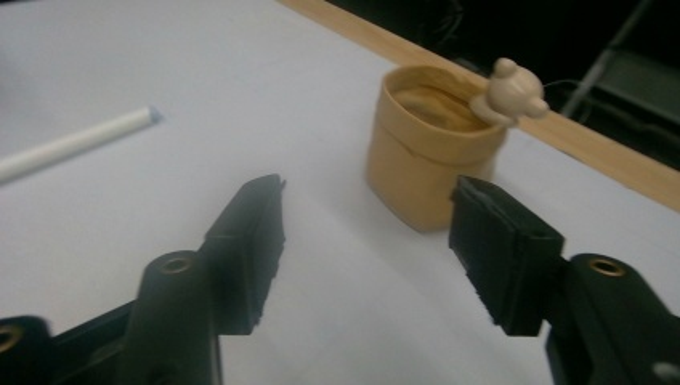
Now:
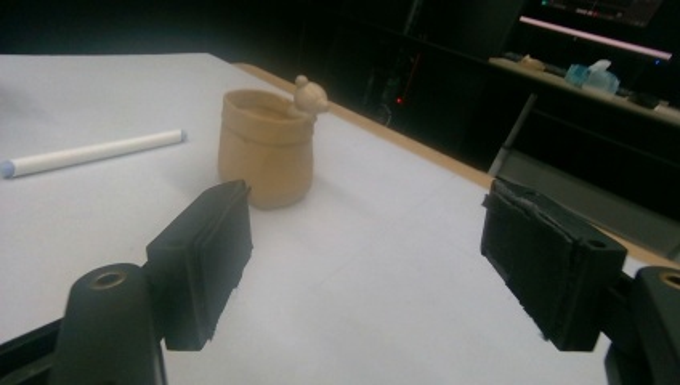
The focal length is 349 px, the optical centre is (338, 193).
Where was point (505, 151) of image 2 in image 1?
[612, 53]
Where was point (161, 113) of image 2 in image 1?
[138, 76]
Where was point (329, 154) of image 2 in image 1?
[351, 121]
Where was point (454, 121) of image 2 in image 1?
[543, 16]
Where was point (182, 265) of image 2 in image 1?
on the gripper
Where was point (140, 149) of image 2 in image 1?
[99, 143]
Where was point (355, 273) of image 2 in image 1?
[357, 348]
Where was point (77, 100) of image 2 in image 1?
[39, 69]
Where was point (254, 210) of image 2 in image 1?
hidden
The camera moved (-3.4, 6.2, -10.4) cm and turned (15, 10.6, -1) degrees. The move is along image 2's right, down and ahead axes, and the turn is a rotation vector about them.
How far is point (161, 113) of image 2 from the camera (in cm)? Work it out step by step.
In image 1: (138, 76)
Lens distortion: small
Without the rotation = (138, 76) rotated by (-15, -10.6, 1) degrees = (58, 159)
Shift in x = 58 - 161 = -103 px
Pixels from centre = 58 - 338 = -280 px
Depth = (focal length * move right - pixels from centre * move ahead) / shift = (349 * (-3.4) - (-280) * (-10.4)) / (-103) = (-1186.6 - 2912) / (-103) = -4098.6 / (-103) = 39.8 cm
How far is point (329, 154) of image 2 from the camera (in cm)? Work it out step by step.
In image 1: (351, 121)
Lens distortion: small
Without the rotation = (351, 121) rotated by (-15, -10.6, 1) degrees = (287, 213)
Shift in y = 213 - 154 = 59 px
Pixels from centre = 213 - 193 = 20 px
Depth = (focal length * move down - pixels from centre * move ahead) / shift = (349 * 6.2 - 20 * (-10.4)) / 59 = (2163.8 - (-208)) / 59 = 2371.8 / 59 = 40.2 cm
